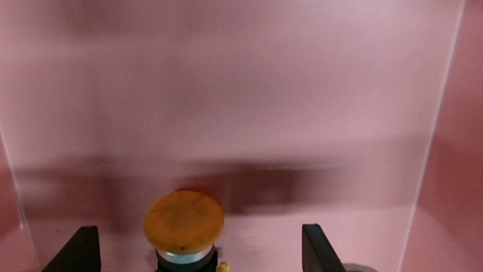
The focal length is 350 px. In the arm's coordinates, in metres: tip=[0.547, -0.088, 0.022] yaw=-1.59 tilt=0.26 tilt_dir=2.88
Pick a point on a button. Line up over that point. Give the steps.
Button: pixel (185, 234)
Where the gripper would land: (201, 232)
Gap right in the picture ≈ -0.007 m
Gap up in the picture ≈ 0.001 m
Picture right, in the arm's axes = (cos(yaw), sin(yaw)) = (cos(-1.59), sin(-1.59)) = (-0.019, -1.000)
Picture up, in the arm's axes = (-sin(yaw), cos(yaw)) = (1.000, -0.019)
Move = gap right × picture right + gap up × picture up = -0.007 × (-0.019, -1.000) + 0.001 × (1.000, -0.019) = (0.001, 0.007) m
Target = tip + move = (0.547, -0.088) + (0.001, 0.007) = (0.548, -0.081) m
Distance to move = √(0.001² + 0.007²) = 0.007 m
Lined up to begin with (within 0.02 m)? 0.007 < 0.02, so yes
